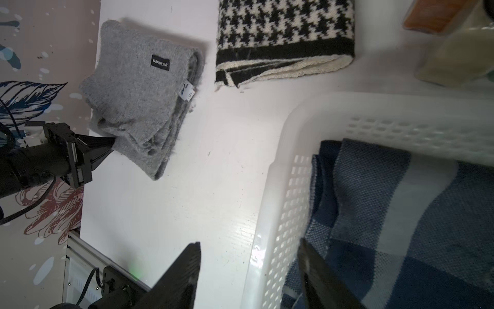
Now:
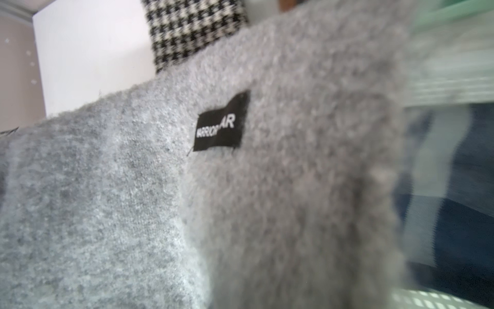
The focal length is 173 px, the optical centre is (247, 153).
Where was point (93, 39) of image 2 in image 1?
[151, 10]
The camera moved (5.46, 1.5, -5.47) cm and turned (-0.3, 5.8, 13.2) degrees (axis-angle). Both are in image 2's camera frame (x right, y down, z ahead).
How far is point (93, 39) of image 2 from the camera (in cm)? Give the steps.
In image 1: (151, 10)
Lens distortion: small, but non-square pixels can throw off triangulation
Estimated depth ≈ 40.8 cm
